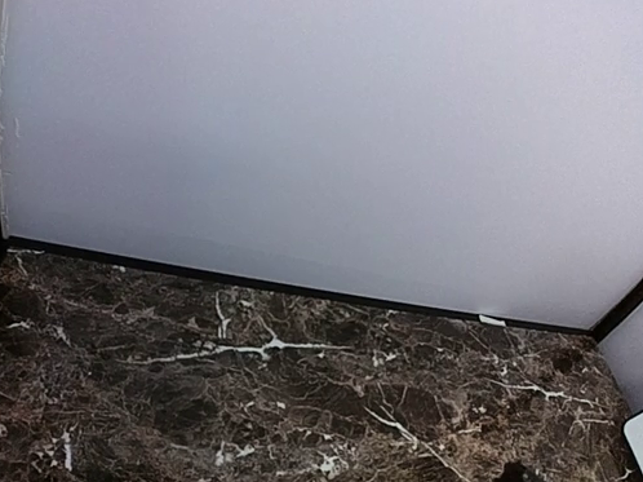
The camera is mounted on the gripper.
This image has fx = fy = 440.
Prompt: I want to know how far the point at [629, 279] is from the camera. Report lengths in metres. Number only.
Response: 0.802

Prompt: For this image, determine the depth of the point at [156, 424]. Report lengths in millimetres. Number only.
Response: 388

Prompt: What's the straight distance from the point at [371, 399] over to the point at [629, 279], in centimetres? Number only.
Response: 68.2

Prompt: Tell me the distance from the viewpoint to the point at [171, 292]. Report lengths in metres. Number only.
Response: 0.519

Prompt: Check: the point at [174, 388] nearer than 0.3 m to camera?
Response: no

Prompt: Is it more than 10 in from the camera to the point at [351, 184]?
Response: yes

